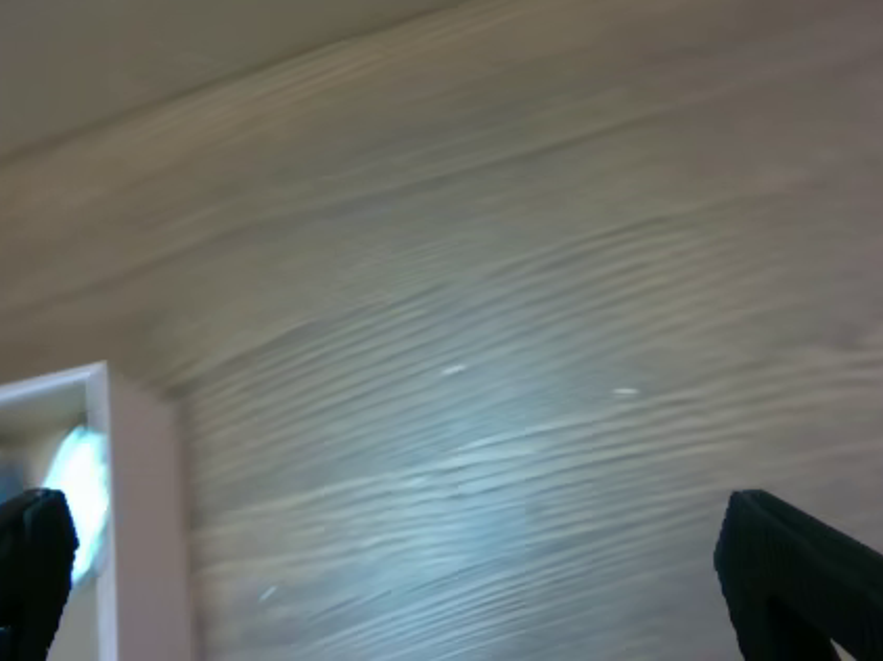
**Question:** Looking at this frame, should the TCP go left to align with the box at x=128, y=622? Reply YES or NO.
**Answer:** YES

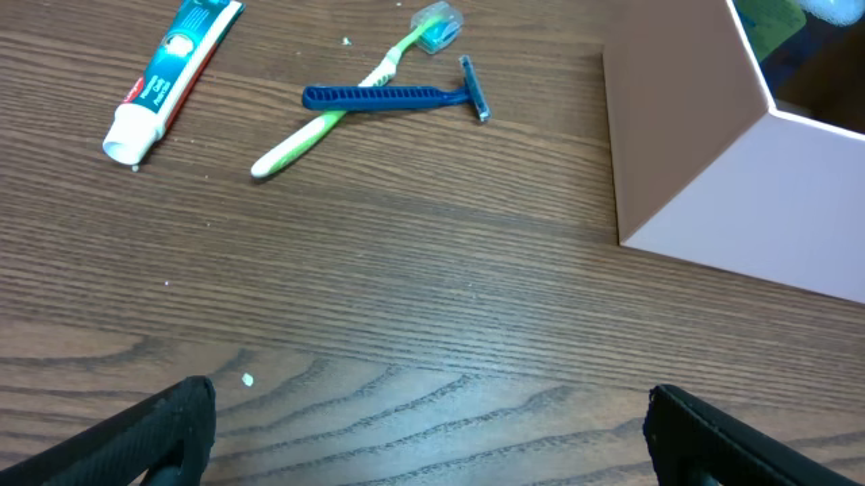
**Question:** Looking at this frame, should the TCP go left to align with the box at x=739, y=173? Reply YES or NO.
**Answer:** NO

